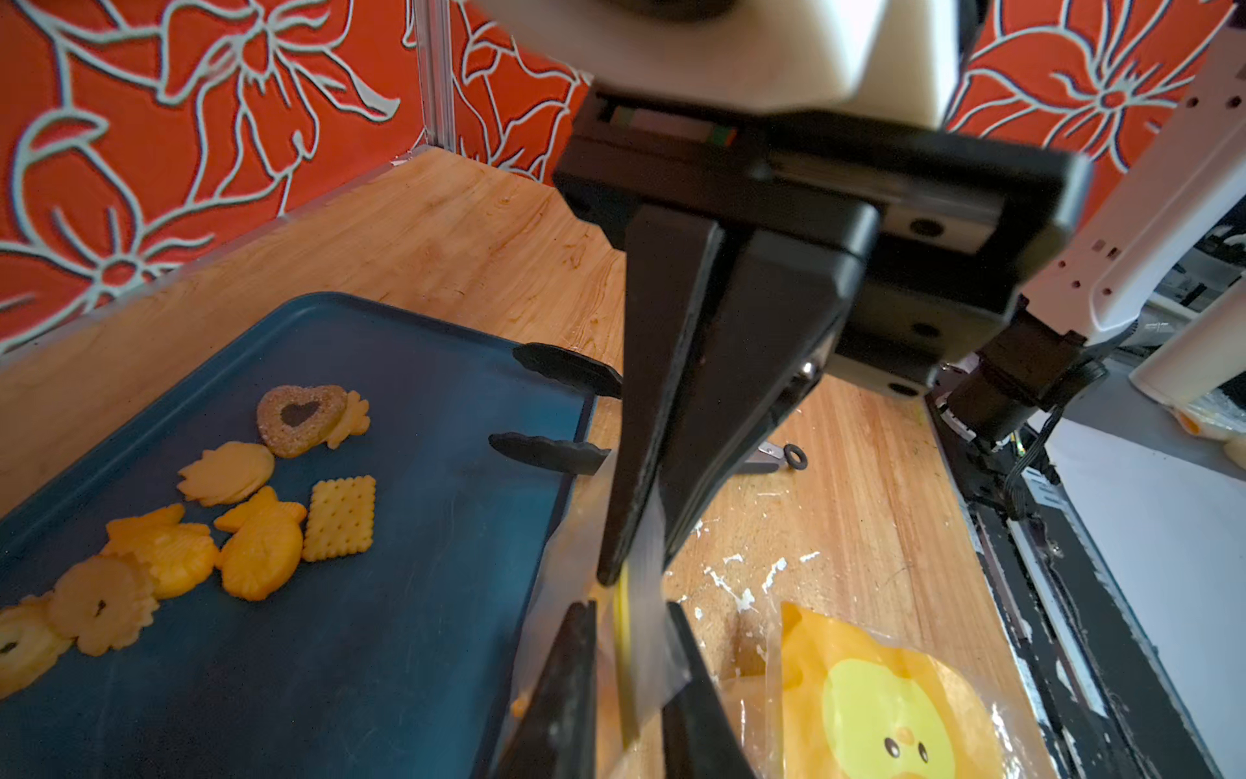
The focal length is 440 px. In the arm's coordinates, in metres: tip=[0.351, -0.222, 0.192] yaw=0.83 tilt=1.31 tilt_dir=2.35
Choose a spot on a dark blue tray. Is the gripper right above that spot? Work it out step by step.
Dark blue tray: at (352, 677)
Where the gripper would land: (631, 623)
Offset right in the picture ≈ -0.108 m
Offset up in the picture ≈ 0.030 m (measured in the arm's xy plane; from this camera angle, the point appears below the landing spot)
Picture right, in the arm's axes = (cos(yaw), sin(yaw)) = (cos(0.83), sin(0.83)) = (0.675, 0.738)
Picture up, in the arm's axes = (-sin(yaw), cos(yaw)) = (-0.738, 0.675)
Move = offset right * picture right + offset up * picture up = -0.108 * (0.675, 0.738) + 0.030 * (-0.738, 0.675) = (-0.095, -0.059) m
Goal = tip + move = (0.351, -0.222) + (-0.095, -0.059) = (0.256, -0.281) m
Distance to move = sqrt((-0.095)^2 + (-0.059)^2) = 0.112 m
Lined up (within 0.02 m)? 0.112 >= 0.02, so no
